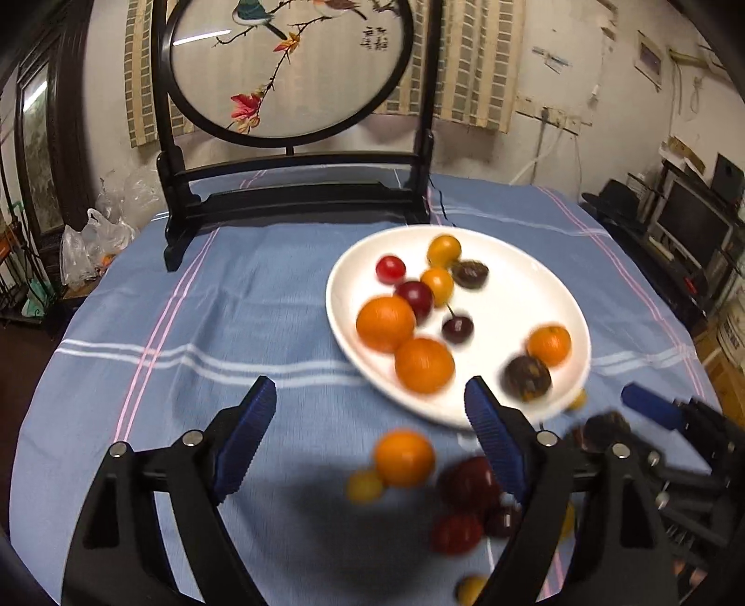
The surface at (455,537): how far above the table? ~24 millimetres.
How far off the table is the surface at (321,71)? ~208 millimetres.
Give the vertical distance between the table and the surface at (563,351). ~32 millimetres.
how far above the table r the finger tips ~77 millimetres.
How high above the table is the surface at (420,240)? ~18 millimetres.
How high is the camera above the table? ~194 millimetres.
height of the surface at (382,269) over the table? ~22 millimetres.
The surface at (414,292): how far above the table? ~37 millimetres.
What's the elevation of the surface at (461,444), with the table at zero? ~0 millimetres.
